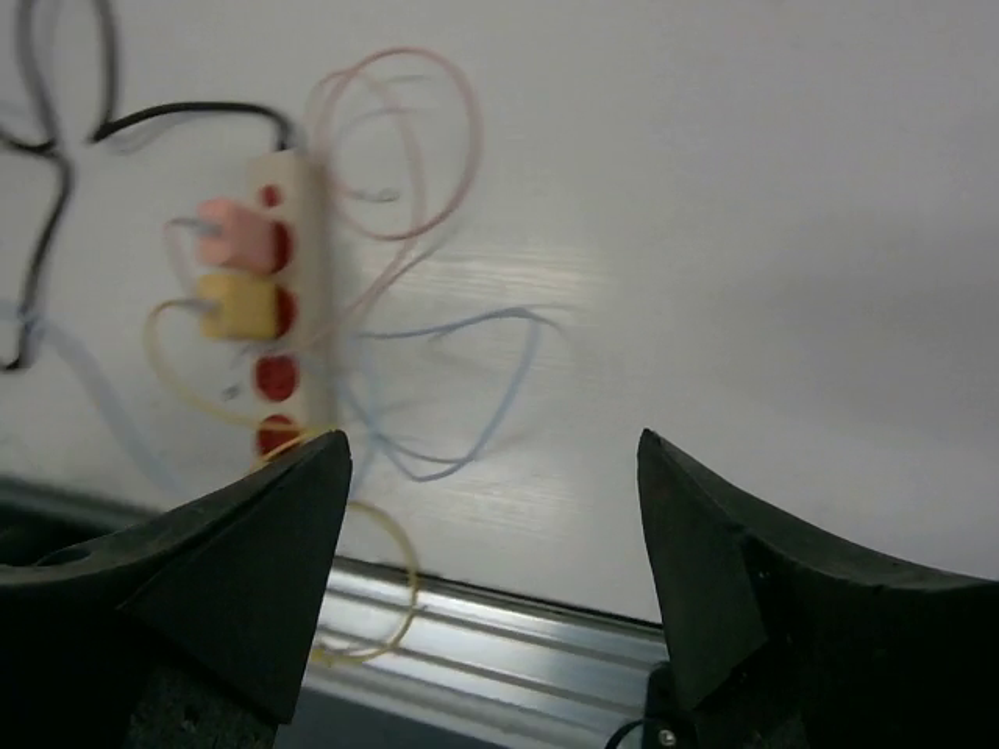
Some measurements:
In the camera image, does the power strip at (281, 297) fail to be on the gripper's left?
no

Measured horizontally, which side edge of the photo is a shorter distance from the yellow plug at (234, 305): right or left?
left

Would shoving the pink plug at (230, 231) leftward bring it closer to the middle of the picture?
no

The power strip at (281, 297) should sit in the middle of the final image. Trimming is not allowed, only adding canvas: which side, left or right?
left

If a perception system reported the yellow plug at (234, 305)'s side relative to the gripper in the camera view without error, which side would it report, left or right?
left

